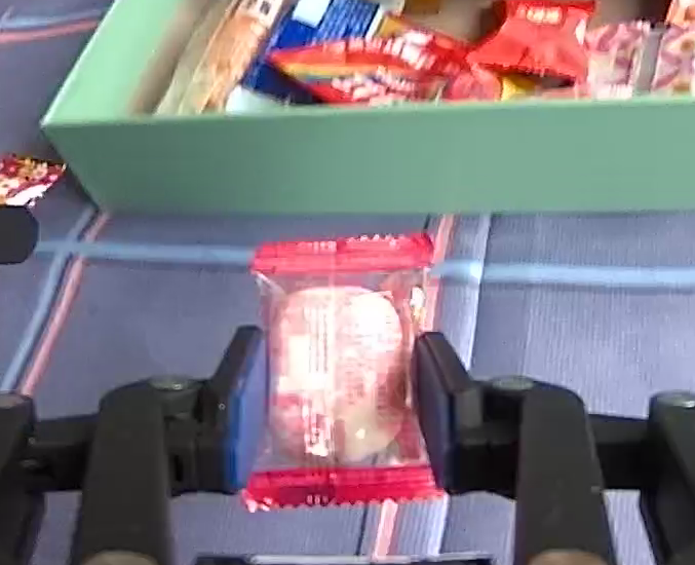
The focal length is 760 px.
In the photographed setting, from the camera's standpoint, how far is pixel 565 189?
0.258 meters

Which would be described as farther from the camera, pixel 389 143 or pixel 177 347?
pixel 177 347

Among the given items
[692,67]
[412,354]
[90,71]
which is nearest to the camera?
[412,354]

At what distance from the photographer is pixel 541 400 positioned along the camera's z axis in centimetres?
9.3

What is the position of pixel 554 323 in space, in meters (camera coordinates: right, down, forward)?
(0.068, 0.015, 0.247)

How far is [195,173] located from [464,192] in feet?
0.338

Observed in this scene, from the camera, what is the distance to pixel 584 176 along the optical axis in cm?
25.0

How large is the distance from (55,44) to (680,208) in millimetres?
361

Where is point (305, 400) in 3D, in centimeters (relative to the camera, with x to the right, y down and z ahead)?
(-0.8, 2.1, 13.8)

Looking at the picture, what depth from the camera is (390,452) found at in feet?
0.436

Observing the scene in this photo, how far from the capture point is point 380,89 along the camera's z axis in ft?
0.950

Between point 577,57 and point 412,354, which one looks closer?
point 412,354

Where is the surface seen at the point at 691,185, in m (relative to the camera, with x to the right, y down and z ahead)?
(0.119, -0.030, 0.244)

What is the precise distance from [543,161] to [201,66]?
15.7cm

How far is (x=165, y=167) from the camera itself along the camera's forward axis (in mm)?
290

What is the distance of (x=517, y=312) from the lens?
0.253m

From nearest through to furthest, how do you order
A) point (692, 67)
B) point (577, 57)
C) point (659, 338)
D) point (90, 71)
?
point (659, 338) < point (692, 67) < point (577, 57) < point (90, 71)

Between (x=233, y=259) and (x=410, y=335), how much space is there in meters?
0.166

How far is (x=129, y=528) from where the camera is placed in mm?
66

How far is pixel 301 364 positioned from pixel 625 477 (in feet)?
0.215

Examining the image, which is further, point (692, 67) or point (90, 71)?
point (90, 71)

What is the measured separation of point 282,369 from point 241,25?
23.0 cm

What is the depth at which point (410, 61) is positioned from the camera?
300 mm
